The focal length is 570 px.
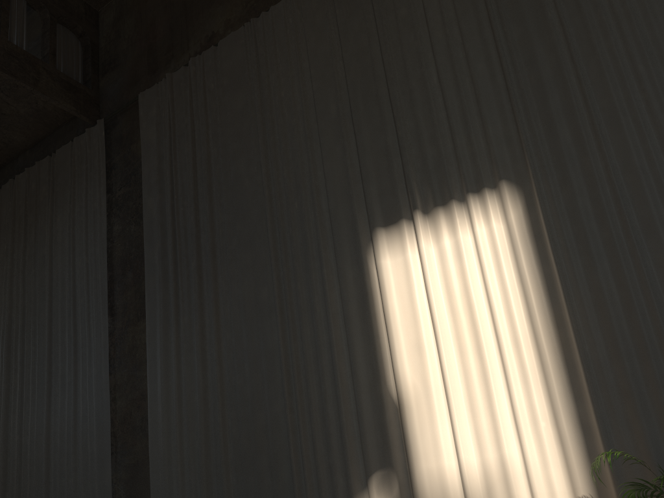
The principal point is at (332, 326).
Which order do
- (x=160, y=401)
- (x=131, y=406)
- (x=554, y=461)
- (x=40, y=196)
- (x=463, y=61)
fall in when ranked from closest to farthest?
(x=554, y=461) → (x=463, y=61) → (x=160, y=401) → (x=131, y=406) → (x=40, y=196)

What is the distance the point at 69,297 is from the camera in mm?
10259

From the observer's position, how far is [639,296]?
17.6 feet

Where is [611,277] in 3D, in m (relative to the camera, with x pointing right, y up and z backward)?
(2.71, 0.47, -5.53)

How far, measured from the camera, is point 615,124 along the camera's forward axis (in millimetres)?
5772

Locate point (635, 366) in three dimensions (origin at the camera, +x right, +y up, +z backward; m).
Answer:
(2.81, -0.37, -5.28)

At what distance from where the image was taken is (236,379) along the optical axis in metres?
7.85

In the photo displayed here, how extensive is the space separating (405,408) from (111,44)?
31.9 ft

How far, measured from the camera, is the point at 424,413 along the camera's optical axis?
6310 millimetres

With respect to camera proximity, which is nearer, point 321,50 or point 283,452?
point 283,452

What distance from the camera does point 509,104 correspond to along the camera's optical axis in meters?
6.44

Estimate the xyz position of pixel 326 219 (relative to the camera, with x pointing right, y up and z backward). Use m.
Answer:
(-0.07, 1.42, -7.57)

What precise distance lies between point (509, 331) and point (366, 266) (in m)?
1.95

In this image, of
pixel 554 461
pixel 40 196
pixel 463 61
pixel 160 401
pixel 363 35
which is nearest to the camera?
pixel 554 461

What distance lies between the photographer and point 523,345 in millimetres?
5847

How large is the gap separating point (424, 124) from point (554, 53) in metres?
1.58

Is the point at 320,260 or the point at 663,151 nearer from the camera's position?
the point at 663,151

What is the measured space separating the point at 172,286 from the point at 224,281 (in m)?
1.03

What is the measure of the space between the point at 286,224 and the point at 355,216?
1.15 meters

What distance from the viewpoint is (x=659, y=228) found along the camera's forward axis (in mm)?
5369

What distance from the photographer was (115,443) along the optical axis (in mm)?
9165

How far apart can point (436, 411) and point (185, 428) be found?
3842 millimetres

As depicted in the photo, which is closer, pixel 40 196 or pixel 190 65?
pixel 190 65
